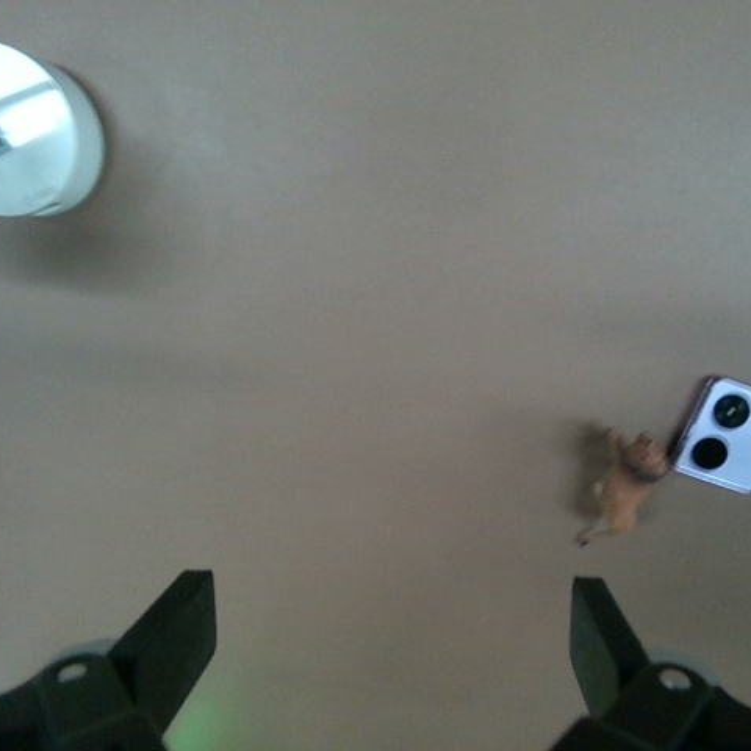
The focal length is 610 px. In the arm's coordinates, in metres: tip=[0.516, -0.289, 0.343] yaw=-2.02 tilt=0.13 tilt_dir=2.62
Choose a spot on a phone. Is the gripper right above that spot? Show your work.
Phone: at (734, 429)
Going straight down, the gripper lands at: (423, 368)
Offset right in the picture ≈ 0.257 m
Offset up in the picture ≈ -0.052 m
Picture right, in the arm's axes = (cos(yaw), sin(yaw)) = (cos(-2.02), sin(-2.02)) = (-0.434, -0.901)
Picture up, in the arm's axes = (-sin(yaw), cos(yaw)) = (0.901, -0.434)
Move = offset right × picture right + offset up × picture up = 0.257 × (-0.434, -0.901) + (-0.052) × (0.901, -0.434) = (-0.158, -0.209) m
New position = tip + move = (0.516, -0.289) + (-0.158, -0.209) = (0.358, -0.498) m
Distance to move = √((-0.158)² + (-0.209)²) = 0.262 m
Lined up (within 0.02 m)? 0.262 ≥ 0.02, so no
